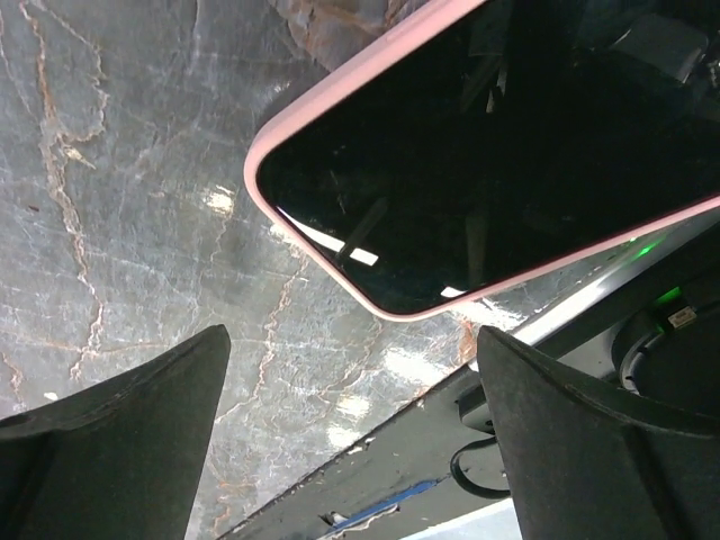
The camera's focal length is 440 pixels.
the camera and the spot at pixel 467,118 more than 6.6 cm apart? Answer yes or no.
Yes.

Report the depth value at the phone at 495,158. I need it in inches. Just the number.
4.0

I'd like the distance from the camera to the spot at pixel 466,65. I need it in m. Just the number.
0.087

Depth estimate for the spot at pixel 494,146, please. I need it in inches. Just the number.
3.9

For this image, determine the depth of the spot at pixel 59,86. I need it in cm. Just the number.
10.4

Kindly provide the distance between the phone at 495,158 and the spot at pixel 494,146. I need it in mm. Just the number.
3

